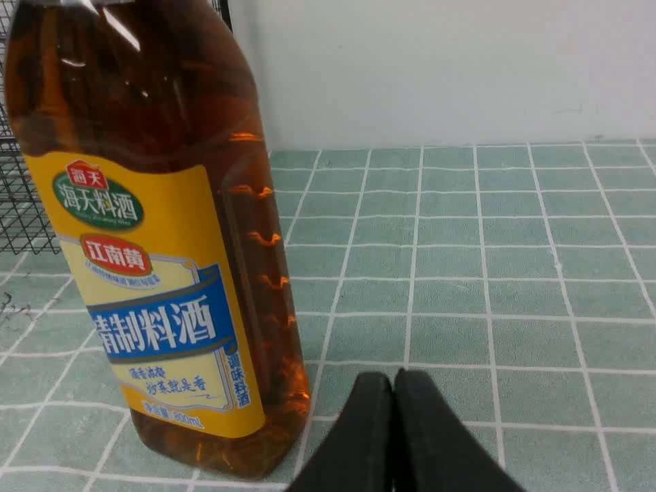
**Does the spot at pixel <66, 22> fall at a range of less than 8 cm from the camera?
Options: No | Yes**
No

